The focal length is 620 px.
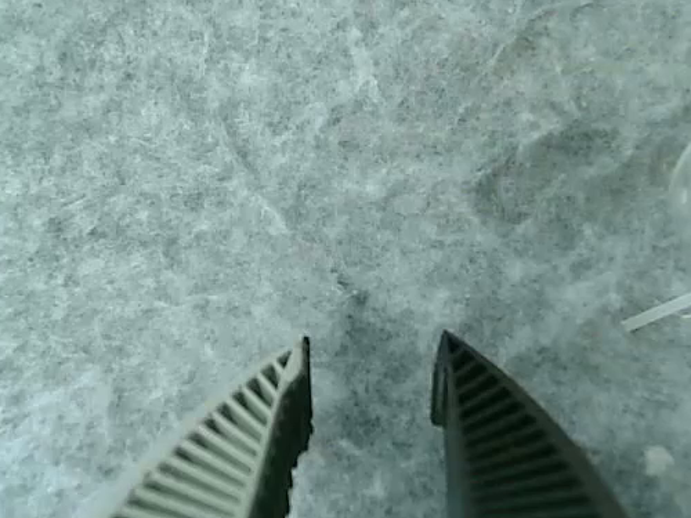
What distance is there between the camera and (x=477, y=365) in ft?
0.391

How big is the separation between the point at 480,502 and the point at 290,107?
10.8cm

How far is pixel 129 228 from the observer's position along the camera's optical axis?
0.154 meters

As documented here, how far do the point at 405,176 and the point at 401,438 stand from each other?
6.2cm

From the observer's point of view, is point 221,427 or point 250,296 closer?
point 221,427

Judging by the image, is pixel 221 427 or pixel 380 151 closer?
pixel 221 427

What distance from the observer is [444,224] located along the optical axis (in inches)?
5.82

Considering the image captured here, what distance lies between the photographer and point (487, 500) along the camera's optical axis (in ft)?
0.276

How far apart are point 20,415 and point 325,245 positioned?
8.0cm

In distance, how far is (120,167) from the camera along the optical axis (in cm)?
15.8

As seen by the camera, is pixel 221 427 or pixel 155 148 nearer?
pixel 221 427

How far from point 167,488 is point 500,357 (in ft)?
0.259

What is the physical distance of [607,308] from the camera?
0.141 m

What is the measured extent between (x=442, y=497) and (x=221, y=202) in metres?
0.086

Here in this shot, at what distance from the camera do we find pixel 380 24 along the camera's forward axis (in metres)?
0.162

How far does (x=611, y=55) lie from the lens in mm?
155

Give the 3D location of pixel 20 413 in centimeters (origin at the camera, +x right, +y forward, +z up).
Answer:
(-7.5, 14.7, -3.6)

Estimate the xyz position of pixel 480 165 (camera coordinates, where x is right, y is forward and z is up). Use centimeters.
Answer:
(3.3, 15.1, 2.3)

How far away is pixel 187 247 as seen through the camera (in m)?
0.152

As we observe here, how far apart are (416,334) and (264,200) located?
4.9cm

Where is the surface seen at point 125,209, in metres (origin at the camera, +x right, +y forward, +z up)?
(-0.053, 0.156, 0.012)
